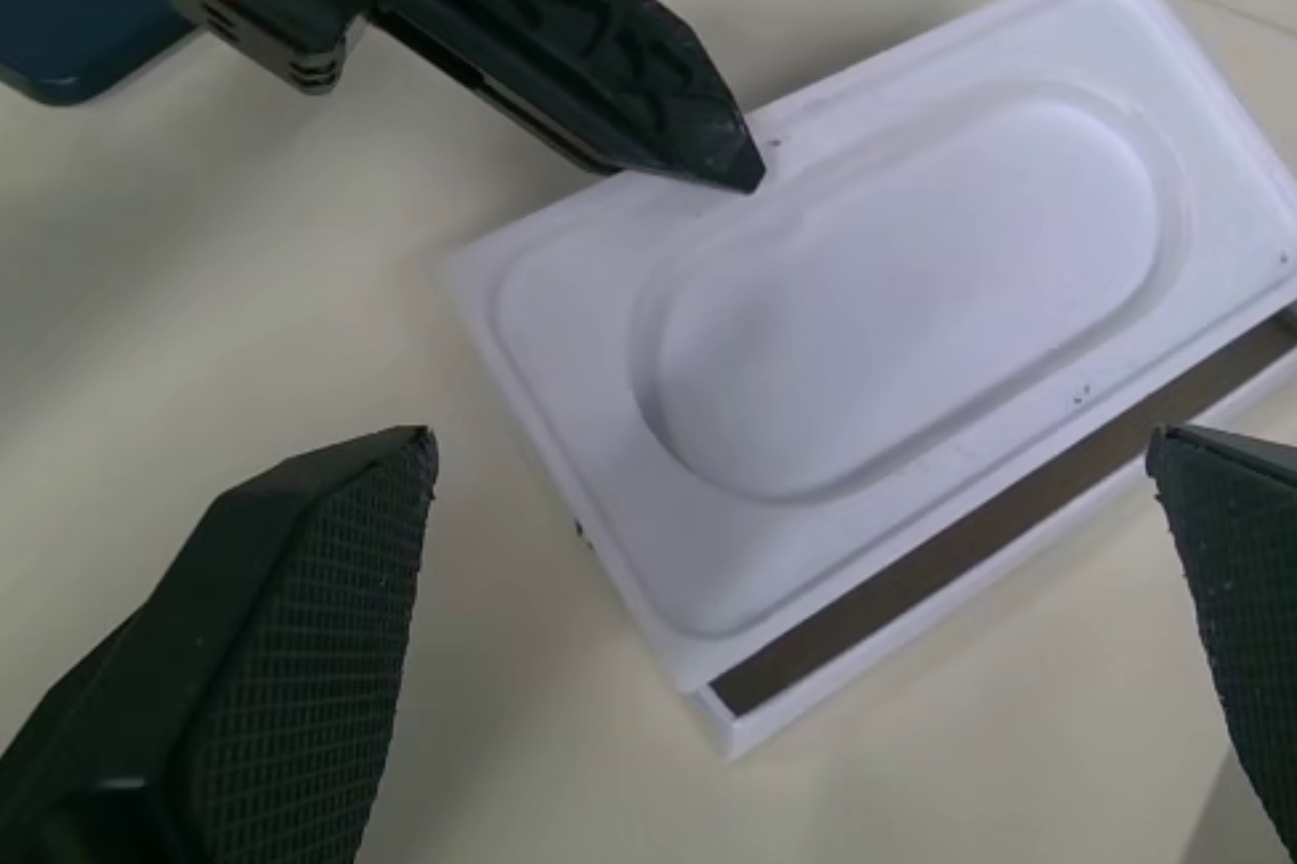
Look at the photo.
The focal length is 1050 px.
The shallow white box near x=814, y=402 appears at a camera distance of 18.9 cm.
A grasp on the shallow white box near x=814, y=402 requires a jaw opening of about 9.6 cm.
